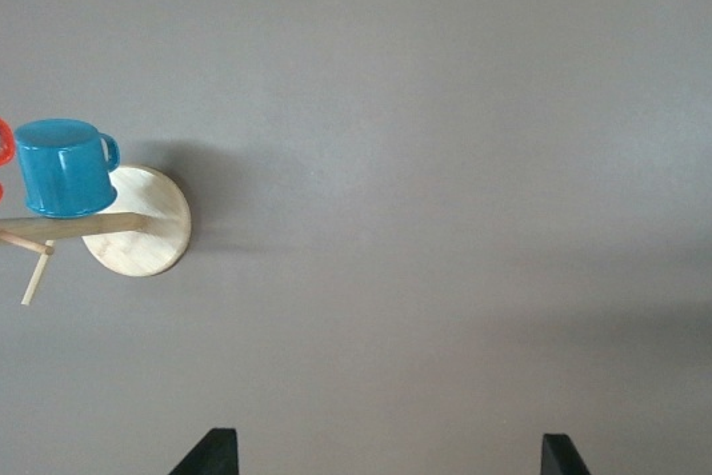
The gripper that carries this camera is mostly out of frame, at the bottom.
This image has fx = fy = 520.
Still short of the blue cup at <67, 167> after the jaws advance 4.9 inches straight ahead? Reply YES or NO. YES
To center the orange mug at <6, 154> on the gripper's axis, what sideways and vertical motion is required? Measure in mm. 301 millimeters to the left, then 127 millimeters up
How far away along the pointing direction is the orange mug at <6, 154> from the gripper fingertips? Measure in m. about 0.229 meters
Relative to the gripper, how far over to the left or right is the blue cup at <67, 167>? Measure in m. 0.304 meters to the left
